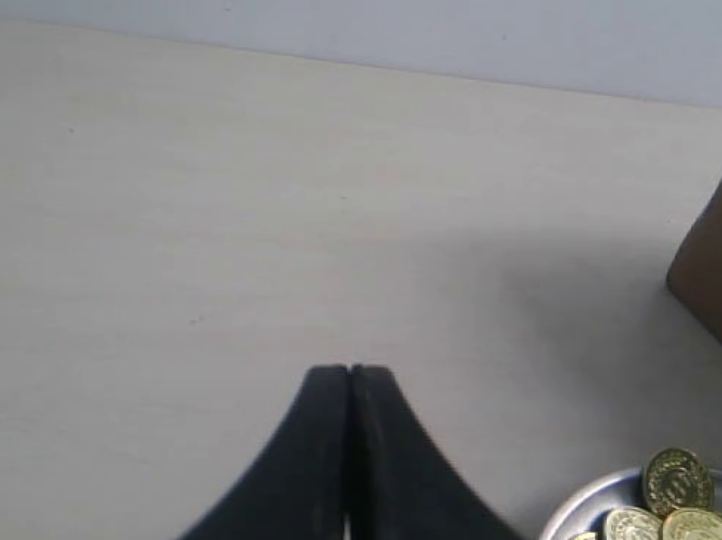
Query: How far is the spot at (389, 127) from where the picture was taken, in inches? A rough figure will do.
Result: 23 inches
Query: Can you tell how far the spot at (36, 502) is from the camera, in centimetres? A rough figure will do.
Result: 29 centimetres
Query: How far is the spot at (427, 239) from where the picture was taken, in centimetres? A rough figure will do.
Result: 47 centimetres
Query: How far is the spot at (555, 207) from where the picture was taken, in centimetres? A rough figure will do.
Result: 52 centimetres
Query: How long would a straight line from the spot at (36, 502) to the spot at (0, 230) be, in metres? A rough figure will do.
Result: 0.18 metres
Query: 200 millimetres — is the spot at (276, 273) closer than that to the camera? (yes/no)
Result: No
